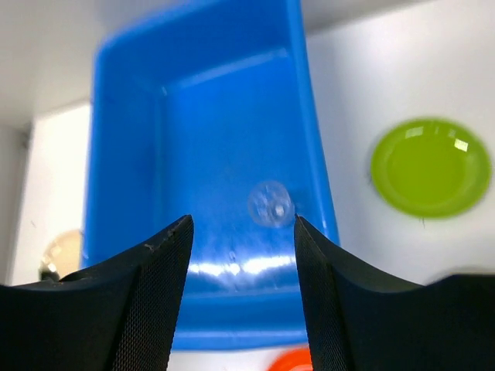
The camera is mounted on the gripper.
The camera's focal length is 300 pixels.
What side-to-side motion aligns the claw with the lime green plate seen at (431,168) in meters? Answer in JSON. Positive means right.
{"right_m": 0.26}
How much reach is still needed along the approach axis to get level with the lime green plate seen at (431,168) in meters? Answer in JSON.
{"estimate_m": 0.22}
